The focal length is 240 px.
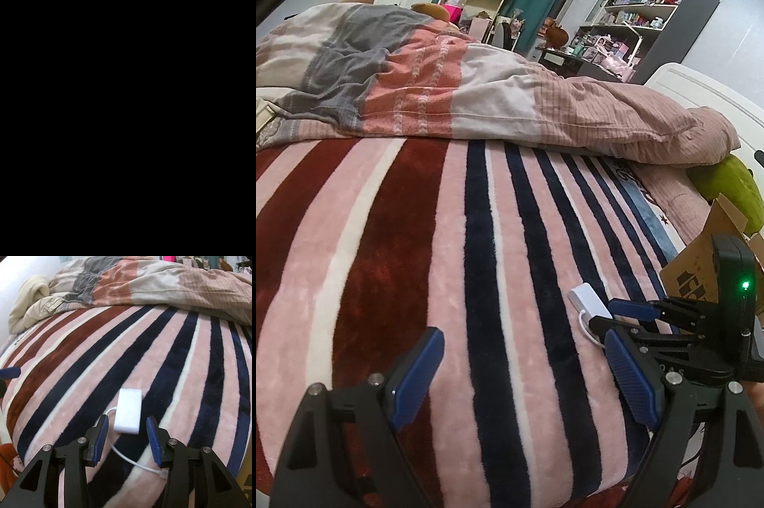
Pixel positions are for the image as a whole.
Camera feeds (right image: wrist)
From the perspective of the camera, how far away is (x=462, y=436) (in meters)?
0.13

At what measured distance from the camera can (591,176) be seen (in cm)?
48.8

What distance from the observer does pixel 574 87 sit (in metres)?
0.40

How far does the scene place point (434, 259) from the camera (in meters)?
0.21

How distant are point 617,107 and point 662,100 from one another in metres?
0.15

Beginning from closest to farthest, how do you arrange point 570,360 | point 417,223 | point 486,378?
1. point 486,378
2. point 570,360
3. point 417,223

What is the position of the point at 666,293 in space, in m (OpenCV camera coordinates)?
(0.251, 0.060, 0.321)

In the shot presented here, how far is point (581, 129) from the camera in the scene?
0.42 metres

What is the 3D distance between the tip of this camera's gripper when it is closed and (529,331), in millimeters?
81

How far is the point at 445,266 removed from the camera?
0.21 metres

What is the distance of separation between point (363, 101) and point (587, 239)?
1.378 feet

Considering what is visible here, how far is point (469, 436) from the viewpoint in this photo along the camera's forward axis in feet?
0.42

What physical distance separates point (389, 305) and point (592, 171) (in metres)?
0.51

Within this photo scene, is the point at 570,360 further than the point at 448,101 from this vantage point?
No

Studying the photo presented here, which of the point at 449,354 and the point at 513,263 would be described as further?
the point at 513,263

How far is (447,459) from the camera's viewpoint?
112mm

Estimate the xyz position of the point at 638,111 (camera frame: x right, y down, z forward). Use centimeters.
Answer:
(29.9, -34.6, 43.7)

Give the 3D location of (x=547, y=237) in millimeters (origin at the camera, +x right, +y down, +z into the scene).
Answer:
(47, -21, 295)

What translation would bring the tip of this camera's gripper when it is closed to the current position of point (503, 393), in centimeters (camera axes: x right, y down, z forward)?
(-1.4, 6.5, 3.0)

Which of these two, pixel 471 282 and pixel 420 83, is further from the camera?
pixel 420 83

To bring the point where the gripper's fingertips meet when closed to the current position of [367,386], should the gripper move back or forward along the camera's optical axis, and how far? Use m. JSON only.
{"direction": "back", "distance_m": 0.066}

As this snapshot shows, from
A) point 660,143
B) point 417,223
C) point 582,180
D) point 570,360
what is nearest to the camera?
point 570,360

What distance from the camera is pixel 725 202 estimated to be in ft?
0.81

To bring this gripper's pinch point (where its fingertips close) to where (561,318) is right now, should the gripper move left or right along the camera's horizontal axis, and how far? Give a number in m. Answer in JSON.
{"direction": "right", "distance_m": 0.043}

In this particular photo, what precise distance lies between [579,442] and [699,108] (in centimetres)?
85.0

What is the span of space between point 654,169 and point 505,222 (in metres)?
0.54

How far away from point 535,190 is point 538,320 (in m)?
0.22
